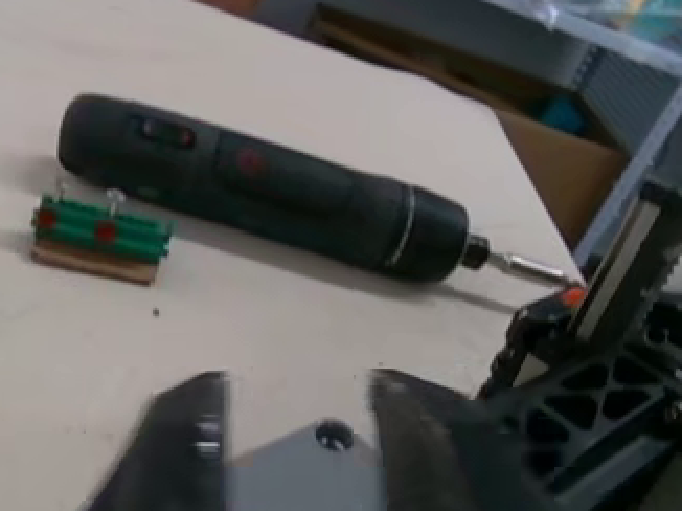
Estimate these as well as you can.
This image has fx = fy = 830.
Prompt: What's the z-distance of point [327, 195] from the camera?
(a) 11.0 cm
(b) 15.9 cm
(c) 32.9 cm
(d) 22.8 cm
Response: (c)

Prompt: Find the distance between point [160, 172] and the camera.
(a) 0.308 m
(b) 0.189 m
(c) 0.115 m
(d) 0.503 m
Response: (a)

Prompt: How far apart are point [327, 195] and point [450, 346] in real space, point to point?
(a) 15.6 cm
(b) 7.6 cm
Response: (b)

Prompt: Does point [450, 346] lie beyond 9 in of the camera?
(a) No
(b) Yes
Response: (b)

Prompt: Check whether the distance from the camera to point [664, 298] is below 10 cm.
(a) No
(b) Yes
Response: (a)

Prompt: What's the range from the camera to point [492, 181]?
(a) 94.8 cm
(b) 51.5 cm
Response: (b)

